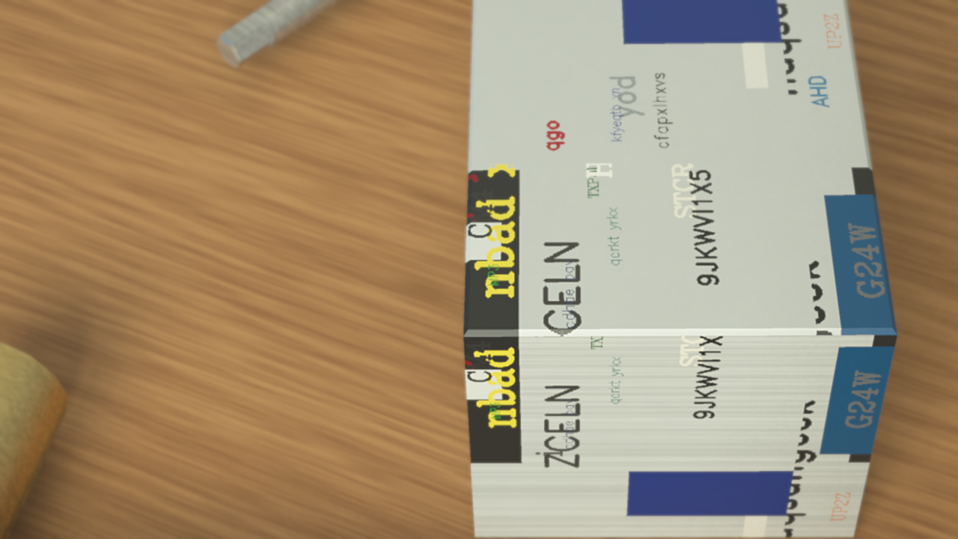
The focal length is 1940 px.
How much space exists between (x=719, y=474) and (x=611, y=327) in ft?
0.146

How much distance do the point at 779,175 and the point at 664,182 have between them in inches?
0.76

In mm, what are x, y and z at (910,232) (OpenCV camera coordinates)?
(89, -8, 399)

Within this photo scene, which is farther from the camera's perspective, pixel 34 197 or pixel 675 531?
pixel 34 197

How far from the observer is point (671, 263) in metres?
0.316

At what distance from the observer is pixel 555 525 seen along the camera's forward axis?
1.150 feet

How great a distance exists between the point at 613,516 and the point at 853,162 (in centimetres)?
7.6

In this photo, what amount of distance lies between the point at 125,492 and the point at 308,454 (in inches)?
1.37

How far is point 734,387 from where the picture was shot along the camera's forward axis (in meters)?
0.318

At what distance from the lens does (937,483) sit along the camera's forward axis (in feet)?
1.179

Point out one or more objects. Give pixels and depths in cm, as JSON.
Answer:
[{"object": "box", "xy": [670, 270], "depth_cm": 31.5}]

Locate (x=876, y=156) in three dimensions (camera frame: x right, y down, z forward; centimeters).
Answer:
(8.5, -2.4, 41.3)

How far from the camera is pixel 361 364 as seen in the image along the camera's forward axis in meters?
0.381

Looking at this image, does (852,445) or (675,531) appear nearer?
(852,445)

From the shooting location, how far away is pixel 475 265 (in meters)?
0.317

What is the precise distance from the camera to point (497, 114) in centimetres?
33.9

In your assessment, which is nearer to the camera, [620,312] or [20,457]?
[620,312]

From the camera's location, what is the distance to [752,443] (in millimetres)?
330
